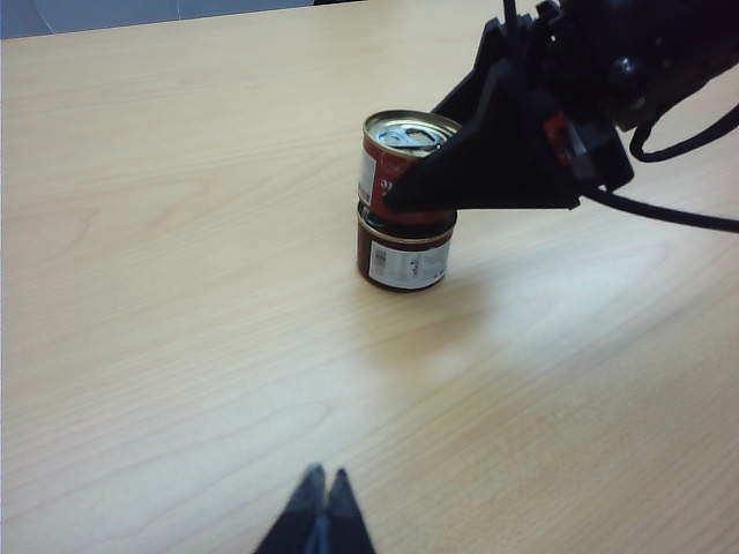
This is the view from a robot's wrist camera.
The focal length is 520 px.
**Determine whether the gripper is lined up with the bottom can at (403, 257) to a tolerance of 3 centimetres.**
No

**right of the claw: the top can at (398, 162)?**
Yes

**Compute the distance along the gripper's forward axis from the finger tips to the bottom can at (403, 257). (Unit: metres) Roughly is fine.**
0.18 metres forward.

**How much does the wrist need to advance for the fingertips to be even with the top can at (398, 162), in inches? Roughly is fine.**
About 7 inches.

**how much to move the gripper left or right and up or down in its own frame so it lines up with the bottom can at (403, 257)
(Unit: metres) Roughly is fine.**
0.02 metres right and 0.04 metres down.

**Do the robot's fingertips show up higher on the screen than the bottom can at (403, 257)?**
No.

